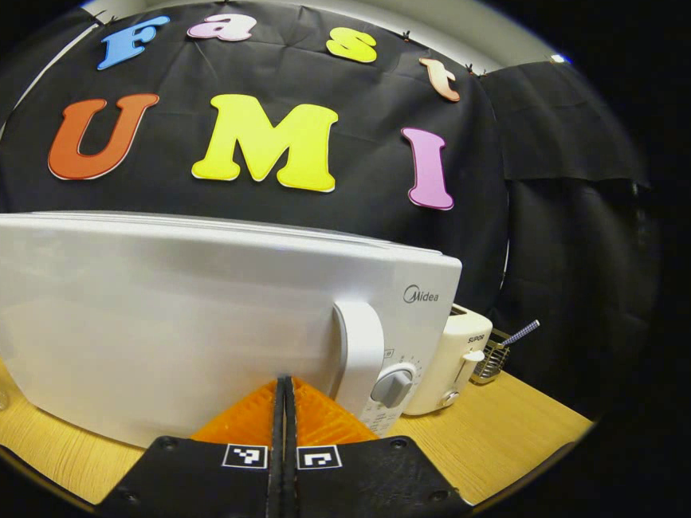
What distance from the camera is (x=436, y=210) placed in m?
0.705

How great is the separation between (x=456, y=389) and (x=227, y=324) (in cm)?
29.9

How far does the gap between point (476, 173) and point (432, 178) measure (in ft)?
0.733

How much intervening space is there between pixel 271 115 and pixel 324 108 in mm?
147

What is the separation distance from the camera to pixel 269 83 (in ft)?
1.680

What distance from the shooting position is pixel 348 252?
13.2 centimetres

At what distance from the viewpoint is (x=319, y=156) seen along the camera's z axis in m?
0.576

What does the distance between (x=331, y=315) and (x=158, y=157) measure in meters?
0.580

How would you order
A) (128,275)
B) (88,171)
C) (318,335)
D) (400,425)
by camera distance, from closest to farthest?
(128,275) < (318,335) < (400,425) < (88,171)

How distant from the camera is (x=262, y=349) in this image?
0.123m

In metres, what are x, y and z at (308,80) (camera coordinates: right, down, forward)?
(-0.066, -0.576, 0.551)

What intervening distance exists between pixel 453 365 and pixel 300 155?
0.565 meters

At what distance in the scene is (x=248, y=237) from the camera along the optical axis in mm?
112

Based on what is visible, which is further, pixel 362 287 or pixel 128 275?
pixel 362 287

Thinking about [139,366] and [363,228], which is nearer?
[139,366]

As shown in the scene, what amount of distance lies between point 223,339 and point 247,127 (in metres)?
0.591

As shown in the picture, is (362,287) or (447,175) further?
(447,175)

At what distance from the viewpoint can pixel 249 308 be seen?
116mm

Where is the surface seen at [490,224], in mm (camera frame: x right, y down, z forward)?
(512, -136, 780)

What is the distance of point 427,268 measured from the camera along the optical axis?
6.10 inches

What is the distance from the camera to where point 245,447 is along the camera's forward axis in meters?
0.058

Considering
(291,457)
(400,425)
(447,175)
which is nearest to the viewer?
(291,457)

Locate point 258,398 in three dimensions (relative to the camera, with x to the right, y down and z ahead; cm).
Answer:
(-4.0, 8.1, 10.7)
